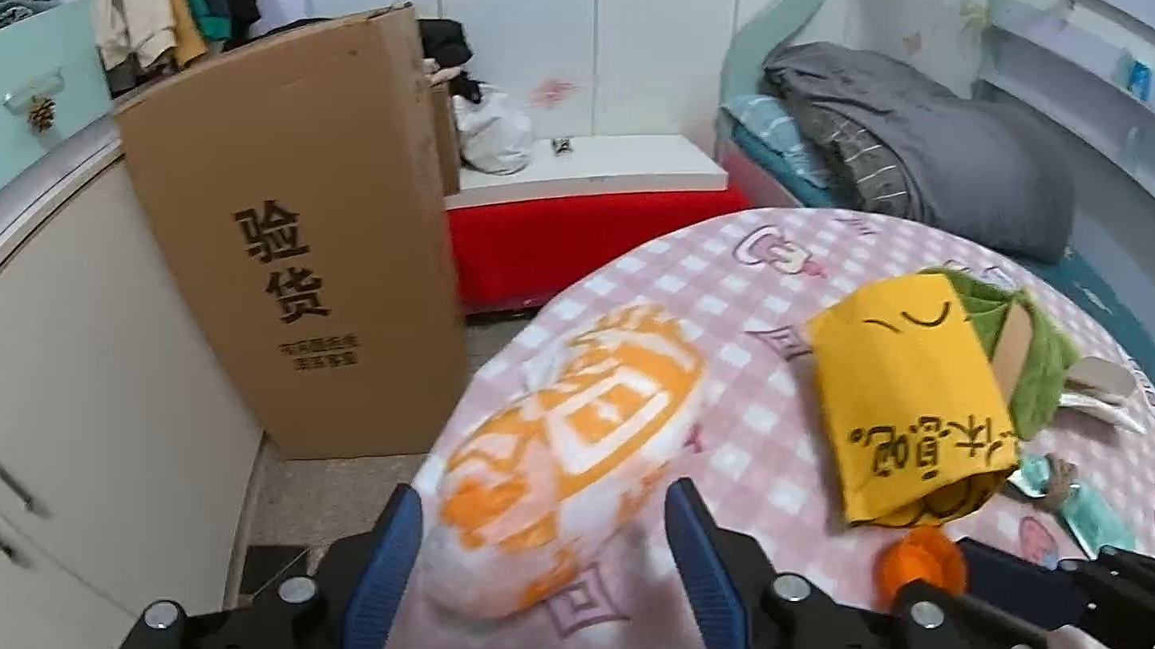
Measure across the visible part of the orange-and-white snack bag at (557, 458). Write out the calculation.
Physical size ≈ 4.3 cm
Endpoints: (503, 407), (627, 524)
Apparent size = sqrt((627 - 503)^2 + (524 - 407)^2) = 170 px
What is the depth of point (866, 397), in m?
0.139
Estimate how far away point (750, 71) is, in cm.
112.0
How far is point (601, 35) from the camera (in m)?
1.074
